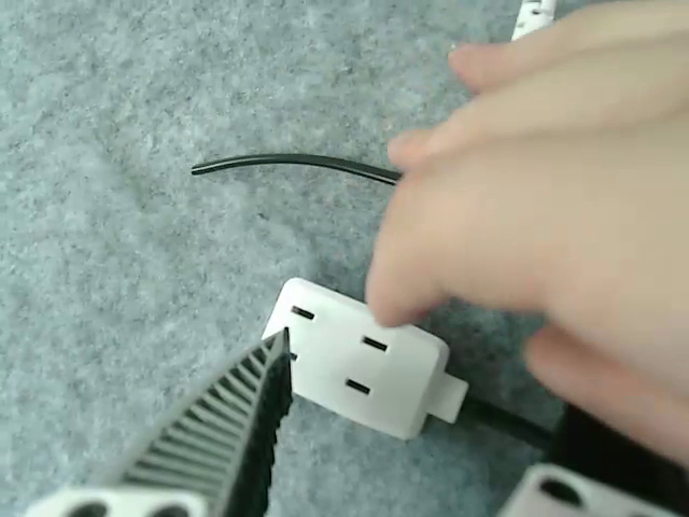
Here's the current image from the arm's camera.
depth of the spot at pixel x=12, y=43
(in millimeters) roughly 218 millimeters
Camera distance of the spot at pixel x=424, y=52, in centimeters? roughly 16.5 centimeters
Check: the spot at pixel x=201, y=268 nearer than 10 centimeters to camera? no
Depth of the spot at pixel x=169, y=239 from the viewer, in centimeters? roughly 17.5 centimeters
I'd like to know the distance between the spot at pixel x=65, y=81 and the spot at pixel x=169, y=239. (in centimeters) roughly 9.1 centimeters
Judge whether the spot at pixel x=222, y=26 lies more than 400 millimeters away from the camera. no
